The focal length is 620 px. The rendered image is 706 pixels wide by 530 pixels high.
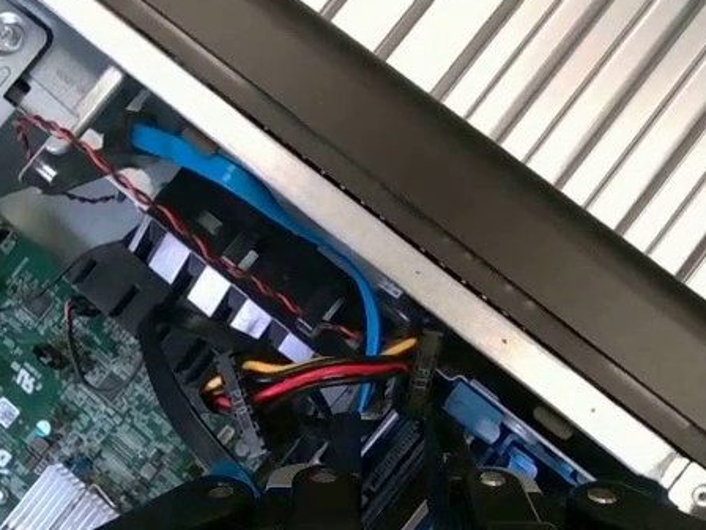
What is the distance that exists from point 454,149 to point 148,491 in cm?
24.8

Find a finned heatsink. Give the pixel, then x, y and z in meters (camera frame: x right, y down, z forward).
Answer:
(57,510), at (-0.149, 0.123, 0.309)

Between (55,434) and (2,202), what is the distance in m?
0.131

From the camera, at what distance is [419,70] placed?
351 millimetres

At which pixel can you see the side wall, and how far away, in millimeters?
(473, 226), 163 millimeters

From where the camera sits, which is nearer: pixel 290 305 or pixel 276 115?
pixel 276 115

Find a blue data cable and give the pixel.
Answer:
(262, 202)

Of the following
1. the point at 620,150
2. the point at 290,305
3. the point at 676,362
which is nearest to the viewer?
the point at 676,362

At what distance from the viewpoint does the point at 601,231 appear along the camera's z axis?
16.7 cm

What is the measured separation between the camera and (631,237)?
33.4cm

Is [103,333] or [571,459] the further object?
[103,333]

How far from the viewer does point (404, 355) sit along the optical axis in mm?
159

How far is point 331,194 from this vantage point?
16.8cm

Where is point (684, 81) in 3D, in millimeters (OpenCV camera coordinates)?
(187, -104, 348)

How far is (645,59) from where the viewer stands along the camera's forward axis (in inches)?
13.78

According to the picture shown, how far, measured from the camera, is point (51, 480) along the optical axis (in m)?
0.307

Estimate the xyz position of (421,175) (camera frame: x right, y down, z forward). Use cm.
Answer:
(1.8, -2.4, 16.5)

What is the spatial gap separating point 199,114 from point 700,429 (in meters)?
0.156

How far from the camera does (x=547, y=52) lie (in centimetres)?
35.3

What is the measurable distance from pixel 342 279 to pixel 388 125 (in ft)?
0.261

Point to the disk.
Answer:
(500, 437)
